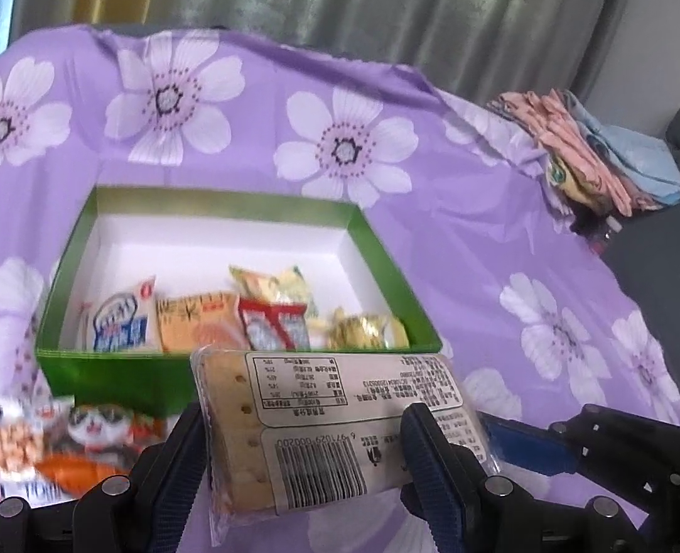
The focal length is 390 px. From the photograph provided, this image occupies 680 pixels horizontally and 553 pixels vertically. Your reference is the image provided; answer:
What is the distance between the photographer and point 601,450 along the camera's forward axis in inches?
4.77

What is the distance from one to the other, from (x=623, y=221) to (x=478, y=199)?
38.9 centimetres

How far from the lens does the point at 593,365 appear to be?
46.2 centimetres

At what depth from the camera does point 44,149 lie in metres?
0.436

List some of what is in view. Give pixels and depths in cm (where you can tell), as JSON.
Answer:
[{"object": "open green box", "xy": [112, 364], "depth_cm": 18.3}, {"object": "peanut bag", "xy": [12, 446], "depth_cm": 13.3}, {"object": "orange bag", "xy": [85, 466], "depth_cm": 13.8}, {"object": "clear-wrapped cracker pack", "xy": [332, 433]}]

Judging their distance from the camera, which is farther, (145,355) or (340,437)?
(145,355)

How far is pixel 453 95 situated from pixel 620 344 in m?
0.542

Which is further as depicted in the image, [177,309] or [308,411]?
[177,309]

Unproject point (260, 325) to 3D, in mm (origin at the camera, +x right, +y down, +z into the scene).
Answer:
(-57, 35, 273)

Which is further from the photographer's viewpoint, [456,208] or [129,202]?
[456,208]

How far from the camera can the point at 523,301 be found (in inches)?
19.67

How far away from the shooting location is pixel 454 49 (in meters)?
1.010

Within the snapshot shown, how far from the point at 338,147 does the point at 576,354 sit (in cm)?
48.1

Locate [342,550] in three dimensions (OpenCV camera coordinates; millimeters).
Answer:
(5, 166, 193)

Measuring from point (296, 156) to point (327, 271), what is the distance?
0.262 metres

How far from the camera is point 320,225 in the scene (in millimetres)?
411

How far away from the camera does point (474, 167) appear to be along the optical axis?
0.644m

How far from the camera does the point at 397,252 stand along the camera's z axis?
48.1 cm
